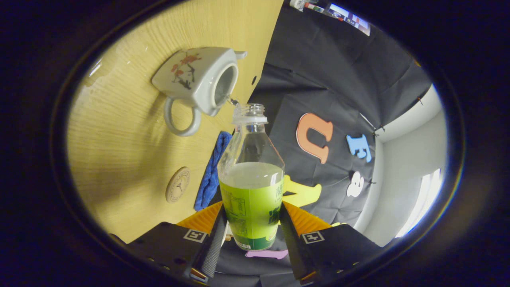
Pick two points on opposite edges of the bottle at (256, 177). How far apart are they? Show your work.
Physical size ≈ 5.3 cm
Edges: (218, 177), (283, 177)
Size in the image = 283 − 218 = 65 px
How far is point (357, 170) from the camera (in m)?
0.889
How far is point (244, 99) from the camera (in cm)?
62.2
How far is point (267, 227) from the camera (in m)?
0.101
